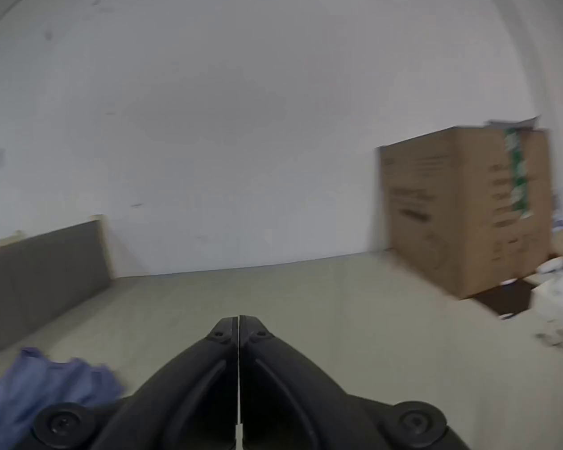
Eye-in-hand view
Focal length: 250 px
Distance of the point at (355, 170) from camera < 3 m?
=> Yes.
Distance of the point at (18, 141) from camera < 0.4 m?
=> No.
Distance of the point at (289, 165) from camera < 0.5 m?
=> No.
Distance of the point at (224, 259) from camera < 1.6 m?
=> Yes.
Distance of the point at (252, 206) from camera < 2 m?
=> Yes.
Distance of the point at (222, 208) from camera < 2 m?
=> Yes.
